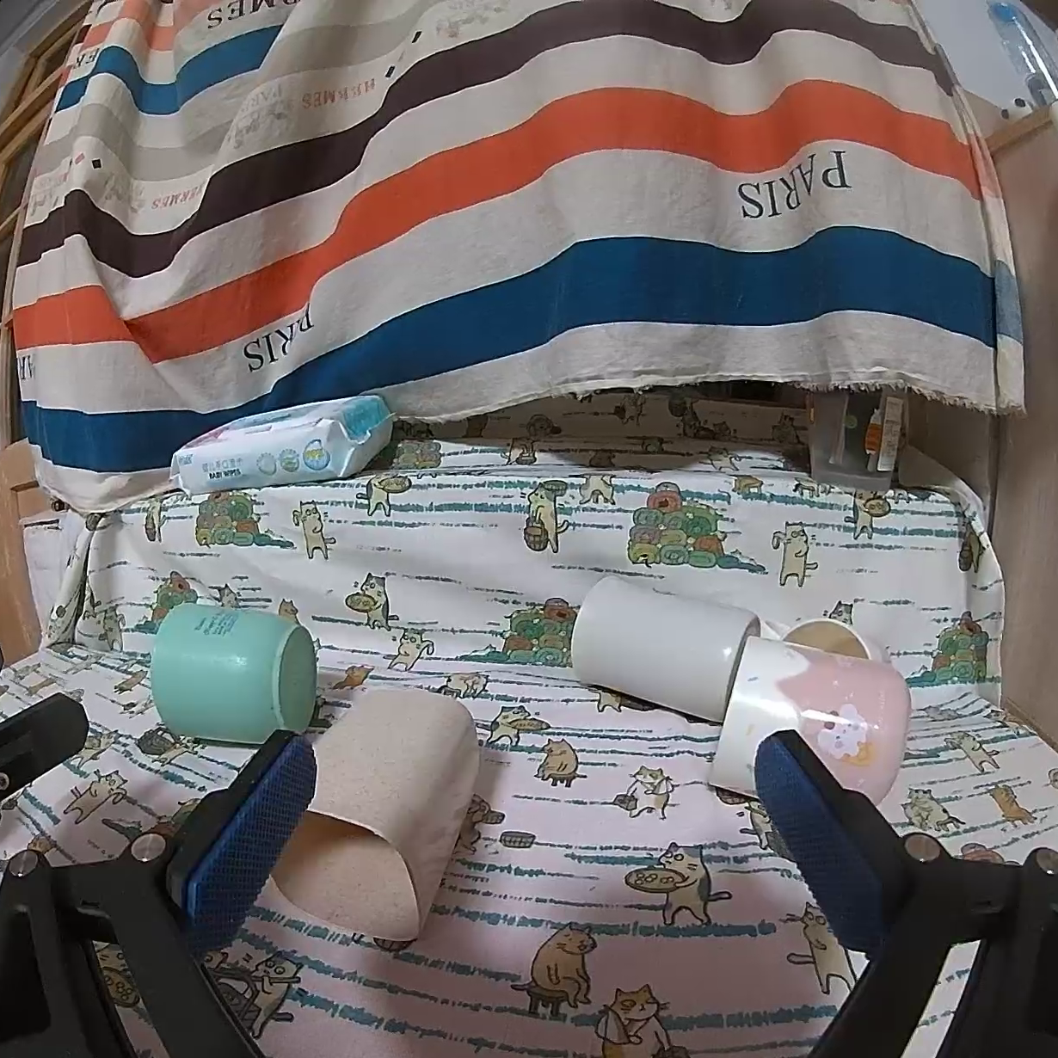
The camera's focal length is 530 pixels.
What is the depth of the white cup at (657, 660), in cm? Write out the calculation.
True size ≈ 7.2 cm
Endpoints: (646, 699), (676, 595)
Apparent size = √((676 - 646)² + (699 - 595)²) = 108 px
Depth = focal length × true size / apparent size = 530 × 7.2 / 108 = 35.3 cm
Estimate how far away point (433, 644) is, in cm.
44.7
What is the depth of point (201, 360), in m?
0.453
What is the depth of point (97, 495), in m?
0.420
